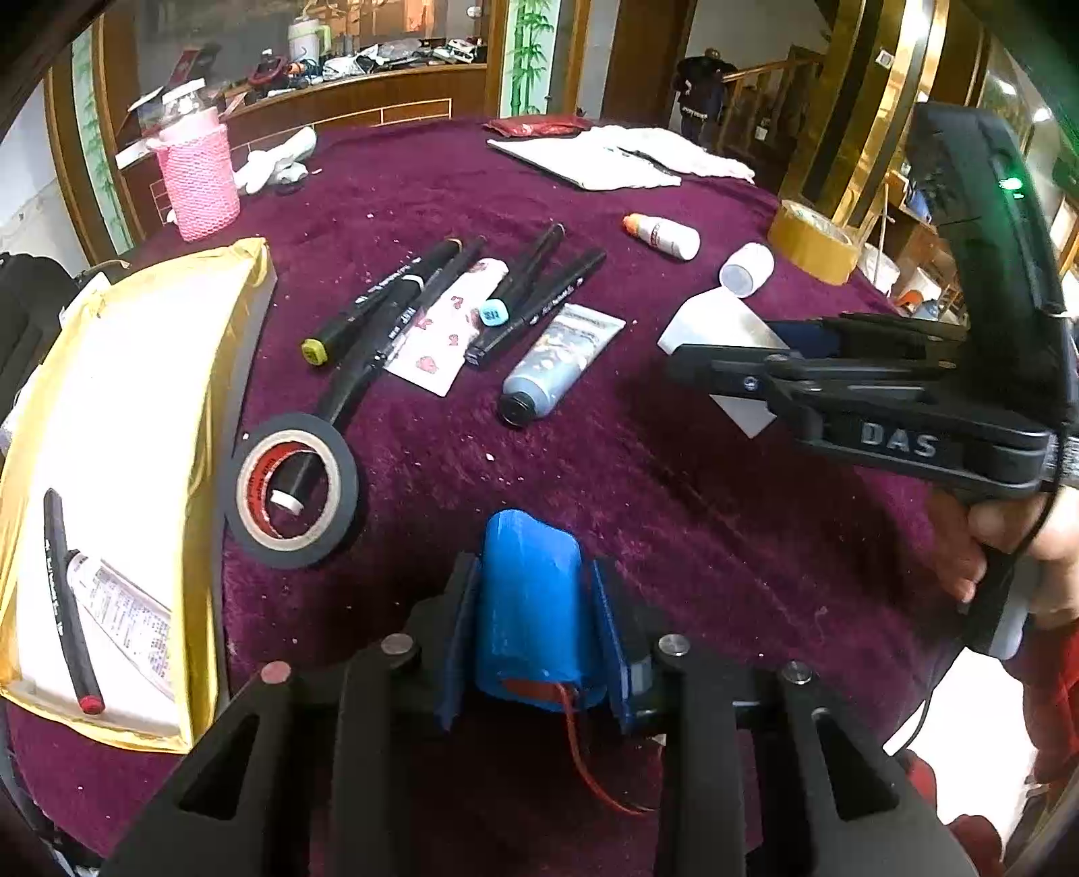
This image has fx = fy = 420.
Which would a tape measure from the camera show a bigger reading for, the black tape roll or the tube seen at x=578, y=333?
Answer: The tube.
Panning a tight window horizontally from the black tape roll toward the tube: is that a pan to the left or right?
Answer: Right.
If the camera pans steadily, which direction, right or left, makes the black tape roll drop out of view soonest?
Answer: Right.
For which would a laser rangefinder at the camera measure a longer light flight time: the tube or the black tape roll?
Answer: The tube.
